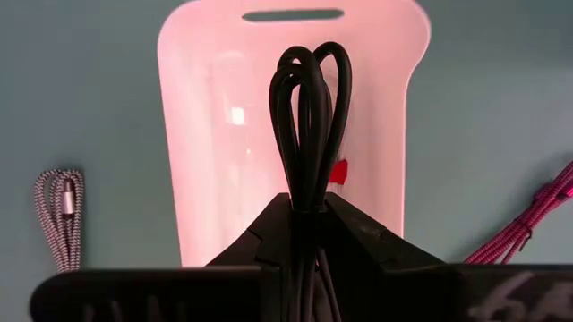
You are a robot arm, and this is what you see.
Question: Quick sanity check: the white tray at pixel x=215, y=134 more than 38 centimetres out from the camera? Return JSON.
Answer: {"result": false}

Question: how far away is the white tray at pixel x=215, y=134 from the surface at x=313, y=296
Answer in cm. Return JSON.
Answer: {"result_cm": 15.9}

Question: What distance is the surface at x=395, y=152 from the camera at, in cm? Return JSON.
Answer: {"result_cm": 18.9}

Question: How distant is the surface at x=395, y=152 from the surface at x=73, y=109, in cm? Return JSON.
Answer: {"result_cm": 23.5}

